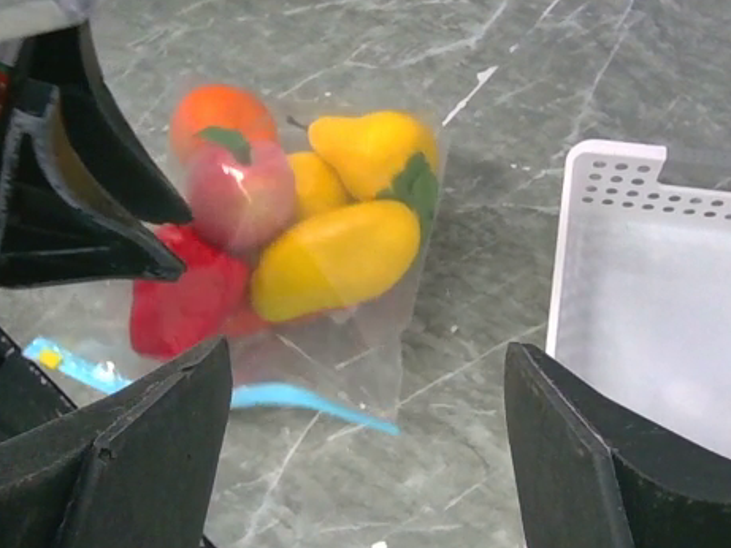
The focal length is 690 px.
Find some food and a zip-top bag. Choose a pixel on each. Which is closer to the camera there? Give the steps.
Food: at (321, 232), depth: about 42.8 cm
Zip-top bag: at (376, 327), depth: about 48.3 cm
Comparison: 42.8 < 48.3
Closer: food
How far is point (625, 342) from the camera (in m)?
0.49
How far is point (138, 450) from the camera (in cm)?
9.7
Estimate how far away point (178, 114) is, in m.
0.46
